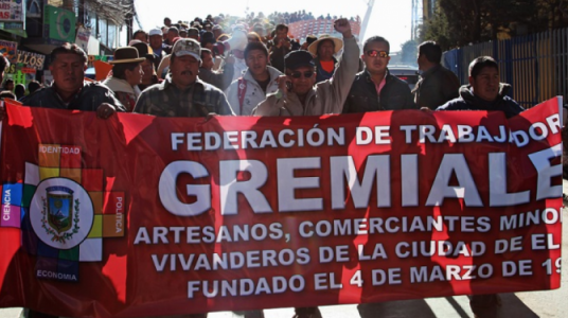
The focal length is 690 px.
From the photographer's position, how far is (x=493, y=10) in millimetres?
20748

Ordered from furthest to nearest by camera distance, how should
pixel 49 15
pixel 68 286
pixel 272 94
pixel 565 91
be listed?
pixel 49 15 → pixel 565 91 → pixel 272 94 → pixel 68 286

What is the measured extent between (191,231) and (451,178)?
5.63 feet

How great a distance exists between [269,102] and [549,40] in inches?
413

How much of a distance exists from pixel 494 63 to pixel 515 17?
16365mm

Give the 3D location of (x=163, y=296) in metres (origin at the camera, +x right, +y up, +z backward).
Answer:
(-0.73, -0.83, -4.21)

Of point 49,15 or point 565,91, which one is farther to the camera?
point 49,15

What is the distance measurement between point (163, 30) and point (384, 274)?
49.1 feet

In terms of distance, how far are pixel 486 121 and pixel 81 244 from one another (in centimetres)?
273

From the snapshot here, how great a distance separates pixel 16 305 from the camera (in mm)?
4211

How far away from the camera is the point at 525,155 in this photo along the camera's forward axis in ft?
15.1

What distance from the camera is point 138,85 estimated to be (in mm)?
7820

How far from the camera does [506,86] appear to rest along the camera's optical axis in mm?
5321

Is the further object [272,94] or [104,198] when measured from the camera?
[272,94]

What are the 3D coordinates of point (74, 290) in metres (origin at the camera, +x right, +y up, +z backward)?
(-1.27, -0.80, -4.18)

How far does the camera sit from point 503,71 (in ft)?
54.1

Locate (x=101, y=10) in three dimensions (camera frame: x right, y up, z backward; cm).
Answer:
(-981, 799, -3703)

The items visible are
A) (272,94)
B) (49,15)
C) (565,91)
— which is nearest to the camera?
(272,94)

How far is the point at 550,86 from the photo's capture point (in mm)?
14135

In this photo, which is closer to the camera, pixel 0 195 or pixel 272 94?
pixel 0 195

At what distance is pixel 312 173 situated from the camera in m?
4.44

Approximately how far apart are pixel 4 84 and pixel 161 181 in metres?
14.6

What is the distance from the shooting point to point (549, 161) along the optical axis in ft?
15.1
